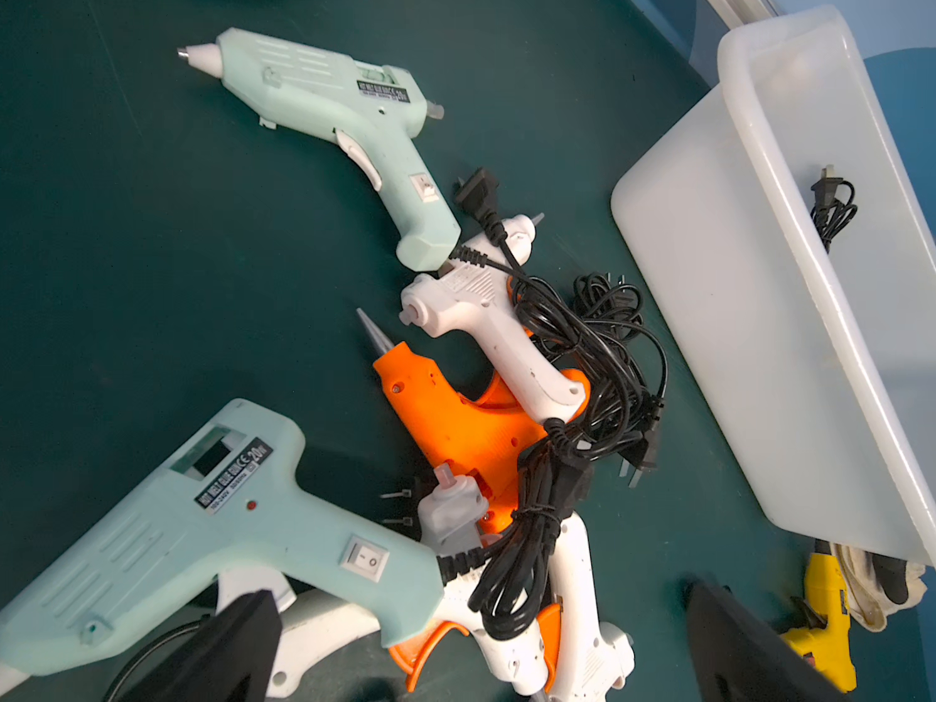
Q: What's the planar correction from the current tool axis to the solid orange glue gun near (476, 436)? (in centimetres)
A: Go 0.5 cm left and 3.9 cm down.
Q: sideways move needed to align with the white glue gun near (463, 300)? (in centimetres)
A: Approximately 1.2 cm left.
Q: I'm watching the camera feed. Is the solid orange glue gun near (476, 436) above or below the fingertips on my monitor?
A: The solid orange glue gun near (476, 436) appears above the fingertips in the 2D image.
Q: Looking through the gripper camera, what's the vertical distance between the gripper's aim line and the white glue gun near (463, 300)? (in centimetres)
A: Move 1.4 cm up.
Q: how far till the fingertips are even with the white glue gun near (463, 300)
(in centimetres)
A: 14.0 cm ahead.
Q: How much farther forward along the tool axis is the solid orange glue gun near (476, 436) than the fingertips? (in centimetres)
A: Still 10.6 cm.
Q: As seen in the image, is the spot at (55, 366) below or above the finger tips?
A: In the image, the spot at (55, 366) is above the finger tips.
